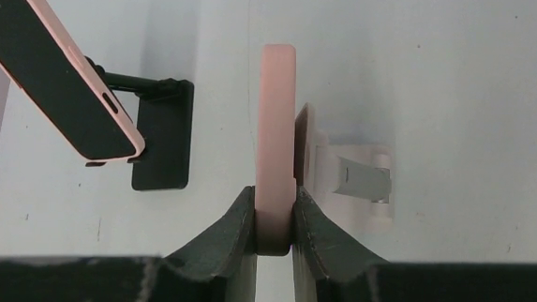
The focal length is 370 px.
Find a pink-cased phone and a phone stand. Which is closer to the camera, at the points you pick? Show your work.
Pink-cased phone: at (276, 184), depth: about 12.6 cm
Phone stand: at (164, 124), depth: about 38.3 cm
Compare the depths: 12.6 < 38.3
Closer: pink-cased phone
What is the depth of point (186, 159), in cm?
36.4
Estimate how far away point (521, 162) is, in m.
0.240
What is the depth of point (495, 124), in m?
0.252
